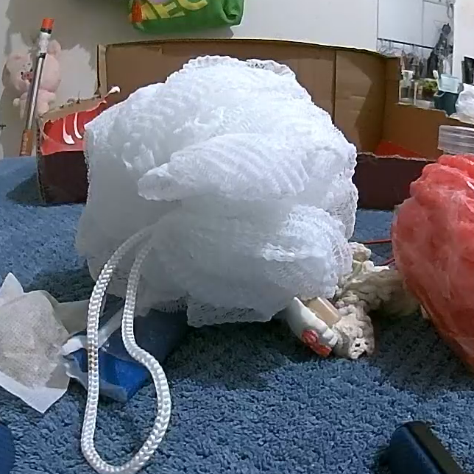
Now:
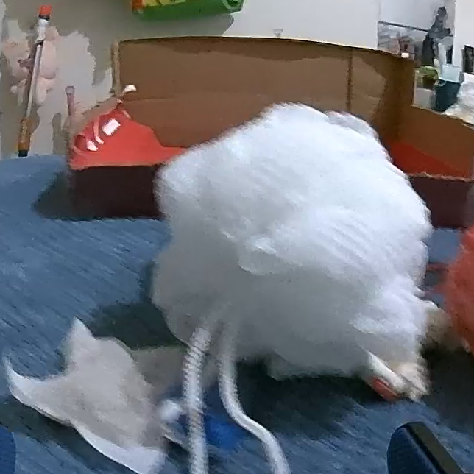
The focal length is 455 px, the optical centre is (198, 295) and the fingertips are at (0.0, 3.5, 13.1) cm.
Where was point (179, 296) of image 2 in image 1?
[99, 243]
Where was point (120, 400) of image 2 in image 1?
[31, 340]
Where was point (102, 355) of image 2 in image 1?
[22, 300]
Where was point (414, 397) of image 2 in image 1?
[353, 354]
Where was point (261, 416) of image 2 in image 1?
[177, 364]
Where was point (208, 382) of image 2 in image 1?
[116, 322]
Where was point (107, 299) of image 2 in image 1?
[54, 266]
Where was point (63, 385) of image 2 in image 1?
out of view
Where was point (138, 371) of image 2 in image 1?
[54, 315]
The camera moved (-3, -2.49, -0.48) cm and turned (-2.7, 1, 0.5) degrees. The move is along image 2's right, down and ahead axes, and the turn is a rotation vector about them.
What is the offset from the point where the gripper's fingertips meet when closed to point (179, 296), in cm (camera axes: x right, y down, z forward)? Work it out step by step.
Same point in image 1: (99, 243)
Lens distortion: small
Corrected for the turn = (99, 243) rotated by (2.7, -1, -0.5) degrees = (89, 222)
Disparity in x = 89 - 179 = -90 px
Pixels from centre = 89 - 198 = -109 px
Depth = (focal length * move right - pixels from centre * move ahead) / disparity = (455 * (-3) - (-109) * (-0.48)) / (-90) = (-1365 - 52.32) / (-90) = -1417.32 / (-90) = 15.7 cm
Right of the camera = (x - centre x) * depth / focal length = (179 - 198) * 15.7 / 455 = -0.7 cm
Down from the camera = (y - centre y) * depth / focal length = (296 - 295) * 15.7 / 455 = 0.0 cm
Offset = (right, down, depth) - fingertips = (-0.7, 0.0, 15.7) - (0.0, 3.5, 13.1) = (-0.7, -3.5, 2.6) cm
Between the fingers? no
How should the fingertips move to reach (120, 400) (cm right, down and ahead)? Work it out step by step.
Same point in image 1: (31, 340)
Lens distortion: small
Corrected for the turn = (31, 340) rotated by (2.7, -1, -0.5) degrees = (23, 320)
Disparity in x = 23 - 120 = -97 px
Pixels from centre = 23 - 198 = -175 px
Depth = (focal length * move right - pixels from centre * move ahead) / disparity = (455 * (-3) - (-175) * (-0.48)) / (-97) = (-1365 - 84) / (-97) = -1449 / (-97) = 14.9 cm
Right of the camera = (x - centre x) * depth / focal length = (120 - 198) * 14.9 / 455 = -2.6 cm
Down from the camera = (y - centre y) * depth / focal length = (400 - 295) * 14.9 / 455 = 3.4 cm
Offset = (right, down, depth) - fingertips = (-2.6, 3.4, 14.9) - (0.0, 3.5, 13.1) = (-2.6, -0.1, 1.8) cm
Between the fingers? no
